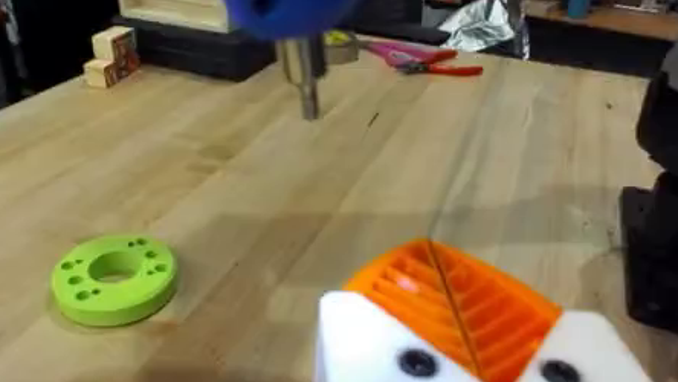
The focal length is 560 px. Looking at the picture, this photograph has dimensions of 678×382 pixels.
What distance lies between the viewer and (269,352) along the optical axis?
0.36 metres

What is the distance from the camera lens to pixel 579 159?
2.110ft

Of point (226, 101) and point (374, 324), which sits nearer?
point (374, 324)

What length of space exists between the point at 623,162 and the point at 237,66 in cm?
49.1

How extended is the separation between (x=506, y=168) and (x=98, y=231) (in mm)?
418

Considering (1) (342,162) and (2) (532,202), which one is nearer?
(2) (532,202)

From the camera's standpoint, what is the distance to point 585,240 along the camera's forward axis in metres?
0.51

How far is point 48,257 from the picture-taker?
428mm

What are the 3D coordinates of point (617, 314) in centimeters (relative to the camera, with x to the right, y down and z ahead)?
(20.6, 9.2, 42.7)

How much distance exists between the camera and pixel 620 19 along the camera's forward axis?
1.79 metres

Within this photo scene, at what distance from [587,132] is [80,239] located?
1.940ft

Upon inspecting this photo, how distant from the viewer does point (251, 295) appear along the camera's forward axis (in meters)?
0.41

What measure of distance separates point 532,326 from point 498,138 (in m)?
0.58

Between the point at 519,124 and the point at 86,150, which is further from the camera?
the point at 519,124

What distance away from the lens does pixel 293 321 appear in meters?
0.39

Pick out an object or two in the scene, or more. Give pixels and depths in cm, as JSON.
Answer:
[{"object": "holder", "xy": [118, 297], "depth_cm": 36.9}]

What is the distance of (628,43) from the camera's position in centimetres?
193.1

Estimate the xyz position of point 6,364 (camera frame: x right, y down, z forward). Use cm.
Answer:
(-21.3, 11.1, 33.6)
